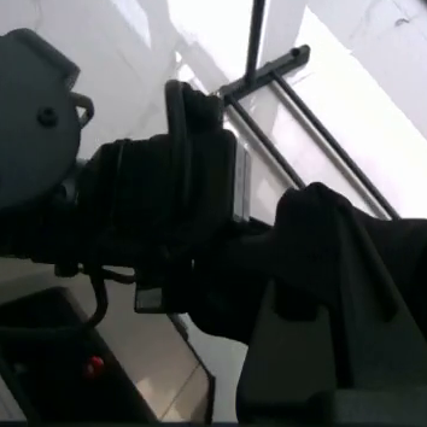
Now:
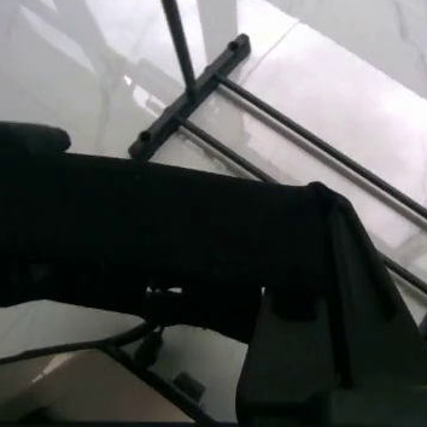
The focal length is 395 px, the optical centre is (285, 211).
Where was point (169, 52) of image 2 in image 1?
[238, 41]
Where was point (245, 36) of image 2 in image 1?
[307, 47]
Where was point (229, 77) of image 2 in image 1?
[284, 77]
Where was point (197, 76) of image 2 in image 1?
[257, 67]
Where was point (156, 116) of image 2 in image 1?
[210, 90]
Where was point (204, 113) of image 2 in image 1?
[253, 101]
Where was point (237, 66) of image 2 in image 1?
[292, 70]
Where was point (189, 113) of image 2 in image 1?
[241, 97]
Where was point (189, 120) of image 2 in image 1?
[240, 102]
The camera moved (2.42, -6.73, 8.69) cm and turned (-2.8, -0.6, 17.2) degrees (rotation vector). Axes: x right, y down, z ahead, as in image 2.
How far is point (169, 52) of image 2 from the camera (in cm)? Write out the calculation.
Same point in image 1: (238, 41)
Lens distortion: small
Corrected for the turn = (238, 41) rotated by (2.8, 0.6, -17.2) degrees = (189, 40)
Shift in x = 189 − 169 = 20 px
Pixels from centre = 189 − 285 = -96 px
Depth = (focal length × move right − pixels from centre × move ahead) / shift = (395 × 2.42 − (-96) × 8.69) / 20 = (955.9 − (-834.24)) / 20 = 1790.14 / 20 = 89.5 cm
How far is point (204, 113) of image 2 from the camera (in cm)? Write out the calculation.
Same point in image 1: (253, 101)
Lens distortion: small
Corrected for the turn = (253, 101) rotated by (2.8, 0.6, -17.2) degrees = (222, 94)
Shift in y = 94 − 113 = -19 px
Pixels from centre = 94 − 211 = -117 px
Depth = (focal length × move down − pixels from centre × move ahead) / shift = (395 × (-6.73) − (-117) × 8.69) / (-19) = (-2658.35 − (-1016.73)) / (-19) = -1641.62 / (-19) = 86.4 cm
